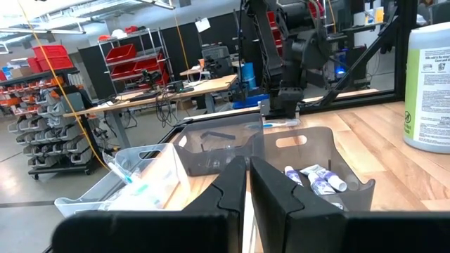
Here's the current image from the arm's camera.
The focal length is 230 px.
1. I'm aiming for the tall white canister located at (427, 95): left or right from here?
right
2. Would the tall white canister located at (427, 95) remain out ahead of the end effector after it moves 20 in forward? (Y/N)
N
